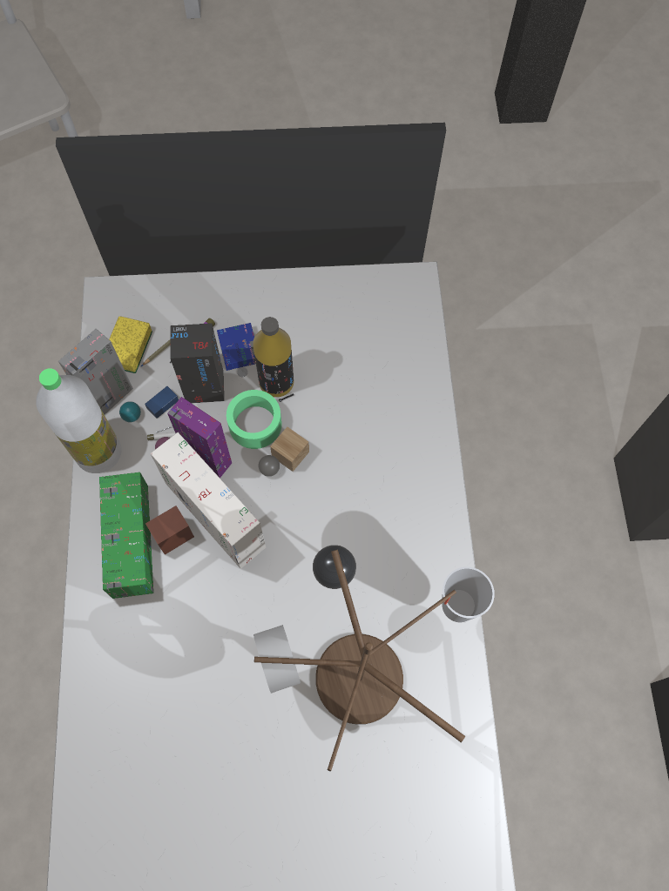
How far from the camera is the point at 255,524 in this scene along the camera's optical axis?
1.399m

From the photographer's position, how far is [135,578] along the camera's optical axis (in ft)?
4.738

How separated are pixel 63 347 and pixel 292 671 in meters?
1.776

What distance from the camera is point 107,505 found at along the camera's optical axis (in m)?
1.492

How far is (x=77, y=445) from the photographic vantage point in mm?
1463

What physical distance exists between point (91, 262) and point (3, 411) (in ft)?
1.929

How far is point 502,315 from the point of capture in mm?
2787

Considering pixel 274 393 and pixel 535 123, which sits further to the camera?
pixel 535 123

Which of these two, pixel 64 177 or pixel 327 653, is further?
pixel 64 177

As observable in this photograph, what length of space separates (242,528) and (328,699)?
324 mm

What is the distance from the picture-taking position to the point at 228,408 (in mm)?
1594

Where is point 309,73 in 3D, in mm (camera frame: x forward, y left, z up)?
(3174, 92, 1387)

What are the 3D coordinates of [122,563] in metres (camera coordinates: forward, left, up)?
(1.454, 0.362, -0.201)

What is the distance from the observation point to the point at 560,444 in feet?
8.579

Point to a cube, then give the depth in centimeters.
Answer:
(290, 449), 156.1 centimeters

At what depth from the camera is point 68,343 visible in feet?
8.960

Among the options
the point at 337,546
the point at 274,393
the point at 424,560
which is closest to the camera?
the point at 337,546

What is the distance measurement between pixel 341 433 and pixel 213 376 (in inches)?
10.45
